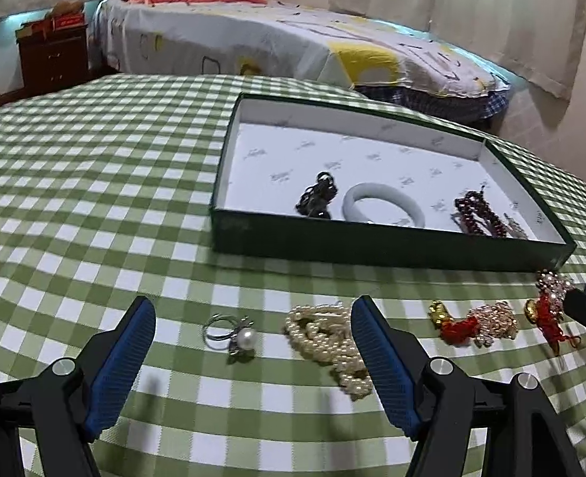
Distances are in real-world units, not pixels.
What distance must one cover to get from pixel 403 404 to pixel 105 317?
149 millimetres

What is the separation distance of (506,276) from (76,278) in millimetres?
318

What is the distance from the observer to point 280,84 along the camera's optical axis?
1.555 feet

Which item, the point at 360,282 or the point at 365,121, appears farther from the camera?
the point at 365,121

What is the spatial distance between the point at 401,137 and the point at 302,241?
0.251 metres

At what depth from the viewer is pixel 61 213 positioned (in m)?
0.195

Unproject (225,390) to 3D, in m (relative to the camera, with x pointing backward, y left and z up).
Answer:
(-0.138, 0.030, -0.071)

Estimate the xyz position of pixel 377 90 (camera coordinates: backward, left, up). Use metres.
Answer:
(-0.654, -0.195, 0.323)

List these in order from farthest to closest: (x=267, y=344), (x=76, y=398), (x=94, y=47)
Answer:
(x=94, y=47), (x=267, y=344), (x=76, y=398)

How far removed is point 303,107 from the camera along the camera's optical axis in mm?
342

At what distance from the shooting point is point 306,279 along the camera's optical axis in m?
0.198

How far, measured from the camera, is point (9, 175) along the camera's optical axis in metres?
0.216

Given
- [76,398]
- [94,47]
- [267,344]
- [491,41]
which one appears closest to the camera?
[76,398]

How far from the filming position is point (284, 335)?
166 millimetres

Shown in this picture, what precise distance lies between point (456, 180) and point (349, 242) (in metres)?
0.216

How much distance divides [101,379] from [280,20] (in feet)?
2.994

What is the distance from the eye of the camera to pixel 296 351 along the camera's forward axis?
0.525ft

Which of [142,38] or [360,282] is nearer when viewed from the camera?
[360,282]

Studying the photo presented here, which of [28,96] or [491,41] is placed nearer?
[491,41]

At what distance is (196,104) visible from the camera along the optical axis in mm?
375

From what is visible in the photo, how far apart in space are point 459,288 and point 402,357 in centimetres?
15.7

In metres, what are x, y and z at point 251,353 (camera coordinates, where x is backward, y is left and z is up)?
(-0.155, 0.020, -0.058)

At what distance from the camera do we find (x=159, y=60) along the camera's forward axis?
1.012m
